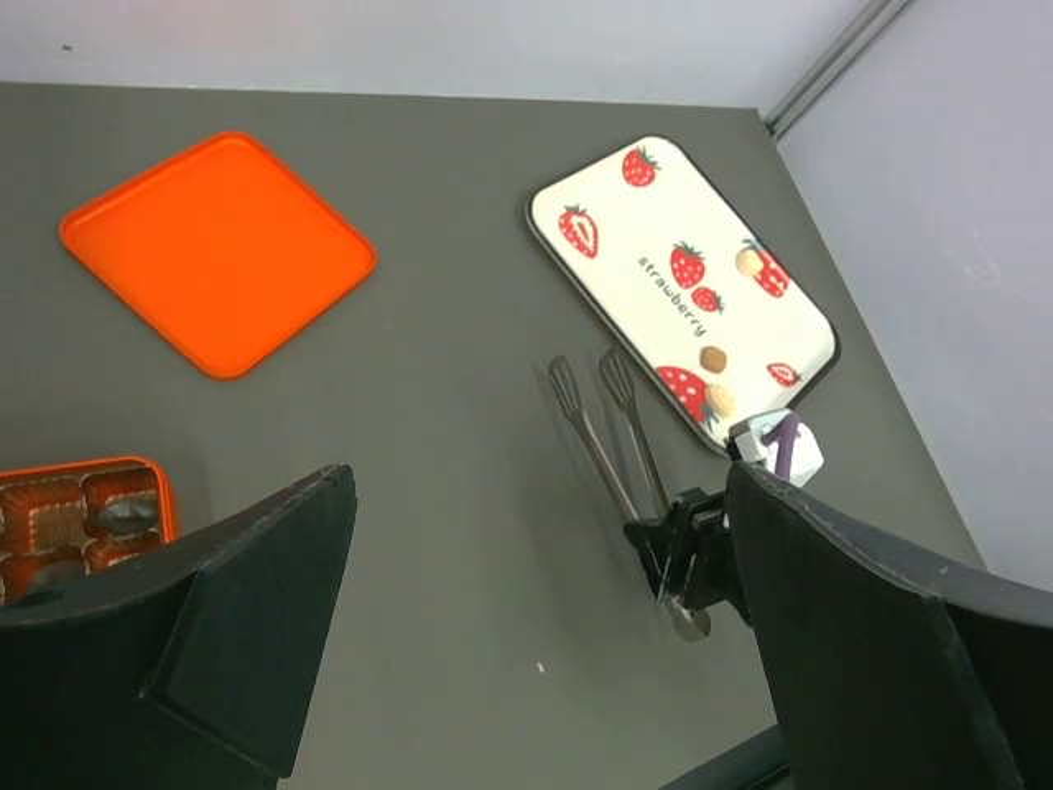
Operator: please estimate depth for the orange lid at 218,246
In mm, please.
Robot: It's about 544mm away.
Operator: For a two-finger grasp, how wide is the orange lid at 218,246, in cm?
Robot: I'd put it at 18.9cm.
